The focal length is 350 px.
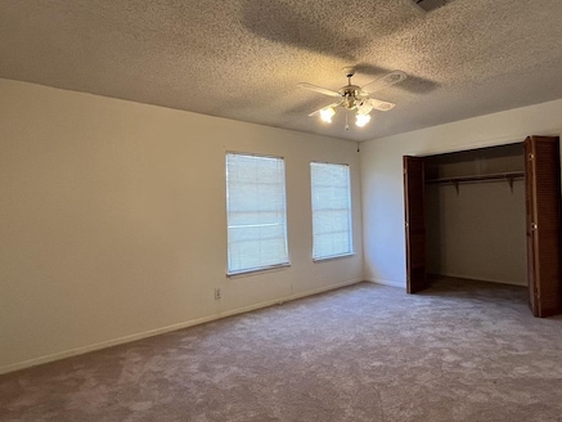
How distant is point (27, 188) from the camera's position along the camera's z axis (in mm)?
3168

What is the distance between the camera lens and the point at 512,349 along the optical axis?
308cm

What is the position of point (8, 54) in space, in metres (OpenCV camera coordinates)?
(-2.03, -1.17, 2.62)

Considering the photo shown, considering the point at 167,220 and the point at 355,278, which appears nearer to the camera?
the point at 167,220

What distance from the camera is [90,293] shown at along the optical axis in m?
3.47

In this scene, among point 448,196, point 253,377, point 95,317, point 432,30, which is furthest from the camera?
point 448,196

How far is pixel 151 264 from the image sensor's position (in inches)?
151

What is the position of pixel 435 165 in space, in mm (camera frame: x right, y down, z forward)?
(3061, -909, 6673)

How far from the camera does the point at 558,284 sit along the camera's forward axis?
156 inches

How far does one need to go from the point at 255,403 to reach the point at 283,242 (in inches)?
108

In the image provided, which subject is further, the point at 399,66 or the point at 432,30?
the point at 399,66

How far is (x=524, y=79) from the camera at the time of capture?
10.6ft

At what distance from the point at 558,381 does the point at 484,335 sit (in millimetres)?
950

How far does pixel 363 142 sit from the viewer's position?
613cm

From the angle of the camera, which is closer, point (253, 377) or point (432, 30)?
point (432, 30)

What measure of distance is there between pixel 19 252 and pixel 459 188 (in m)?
6.53

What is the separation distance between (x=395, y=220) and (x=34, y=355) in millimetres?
4916

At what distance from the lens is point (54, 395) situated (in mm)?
2647

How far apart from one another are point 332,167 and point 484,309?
2.99 m

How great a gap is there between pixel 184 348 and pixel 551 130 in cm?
480

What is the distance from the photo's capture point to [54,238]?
3294 mm

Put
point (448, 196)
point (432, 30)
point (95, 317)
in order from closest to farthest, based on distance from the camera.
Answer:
1. point (432, 30)
2. point (95, 317)
3. point (448, 196)

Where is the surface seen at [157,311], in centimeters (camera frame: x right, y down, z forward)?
(-134, 110, 388)
